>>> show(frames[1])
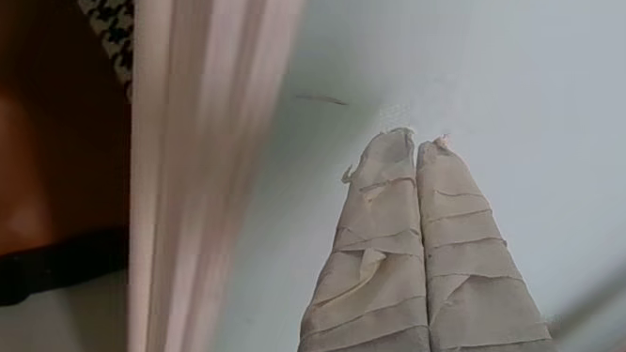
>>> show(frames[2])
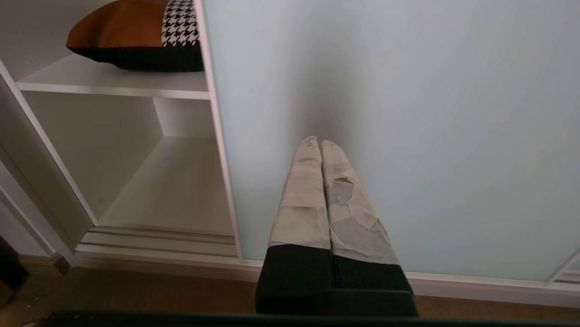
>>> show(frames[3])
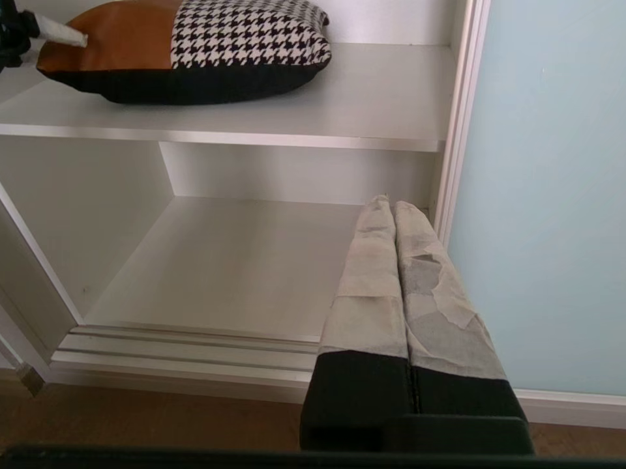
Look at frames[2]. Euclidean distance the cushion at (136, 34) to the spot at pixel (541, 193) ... 0.888m
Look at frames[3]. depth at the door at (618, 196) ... 0.478m
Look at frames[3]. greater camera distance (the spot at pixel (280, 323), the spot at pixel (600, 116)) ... The spot at pixel (280, 323)
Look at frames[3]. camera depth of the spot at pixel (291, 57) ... 0.602m
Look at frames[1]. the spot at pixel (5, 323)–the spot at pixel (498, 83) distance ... 0.389m
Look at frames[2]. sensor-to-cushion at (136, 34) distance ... 0.585m
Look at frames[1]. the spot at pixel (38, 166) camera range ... 0.419m
